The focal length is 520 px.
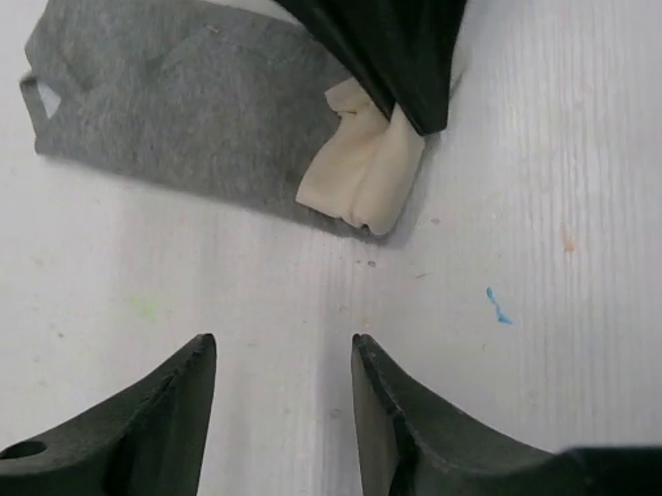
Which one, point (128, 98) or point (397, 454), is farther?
point (128, 98)

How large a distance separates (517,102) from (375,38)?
77 mm

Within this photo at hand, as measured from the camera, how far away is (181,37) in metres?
0.255

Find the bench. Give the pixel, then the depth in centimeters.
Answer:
(570, 135), 20.7 centimeters

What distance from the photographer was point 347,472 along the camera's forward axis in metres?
0.210

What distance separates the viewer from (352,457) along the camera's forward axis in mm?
211

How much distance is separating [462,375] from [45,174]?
22.9 cm

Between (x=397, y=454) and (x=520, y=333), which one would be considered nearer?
(x=397, y=454)

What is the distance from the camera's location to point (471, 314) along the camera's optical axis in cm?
20.7

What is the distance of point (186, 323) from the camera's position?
0.773 feet

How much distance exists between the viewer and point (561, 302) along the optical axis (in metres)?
0.200

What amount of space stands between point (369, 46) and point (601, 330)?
0.134 m

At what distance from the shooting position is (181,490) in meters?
0.099

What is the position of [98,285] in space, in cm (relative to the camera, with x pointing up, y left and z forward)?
(-1.9, 11.5, 24.9)

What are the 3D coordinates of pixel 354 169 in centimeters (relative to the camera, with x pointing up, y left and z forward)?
(3.2, -0.9, 21.1)

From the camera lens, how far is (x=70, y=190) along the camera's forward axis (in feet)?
0.852

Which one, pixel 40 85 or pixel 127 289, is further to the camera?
pixel 40 85

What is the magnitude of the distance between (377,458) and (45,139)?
0.254 m
